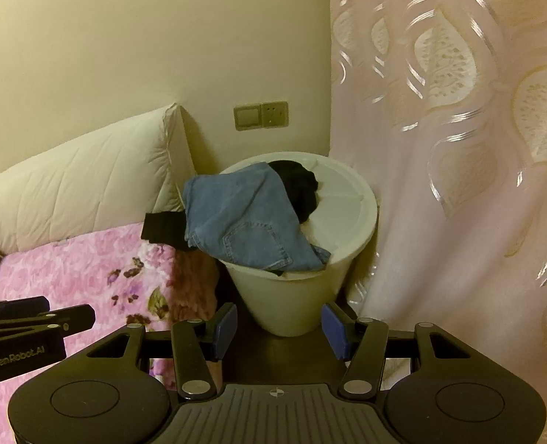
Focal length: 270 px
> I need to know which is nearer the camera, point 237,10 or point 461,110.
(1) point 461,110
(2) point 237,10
(1)
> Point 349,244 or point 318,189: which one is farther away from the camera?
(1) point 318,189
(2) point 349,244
(1)
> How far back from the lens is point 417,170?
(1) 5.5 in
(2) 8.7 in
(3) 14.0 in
(3)
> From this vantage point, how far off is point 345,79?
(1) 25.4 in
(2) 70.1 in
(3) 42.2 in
(1)
